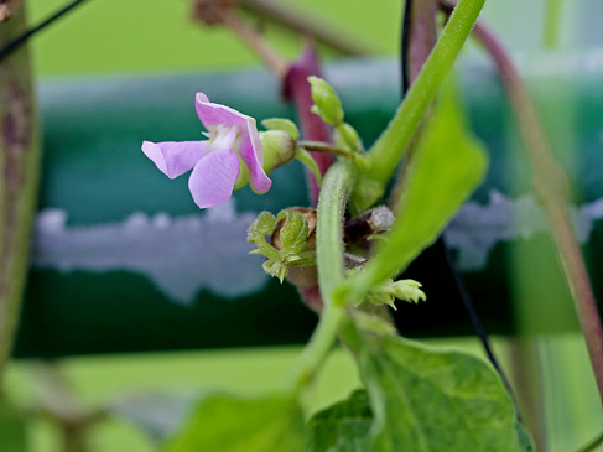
[INFO] the green stem at column 328, row 268 width: 0.3 centimeters.
[INFO] the purple flower petal at column 243, row 139 end-to-end length: 1.5 centimeters.
[INFO] the pink flower at column 216, row 155 width, estimated: 1.5 centimeters.
[INFO] dist the purple flower petal at column 243, row 139 to the pink flower at column 216, row 155: 0.9 centimeters.
[INFO] the green stem at column 328, row 268 depth value: 17.8 centimeters.
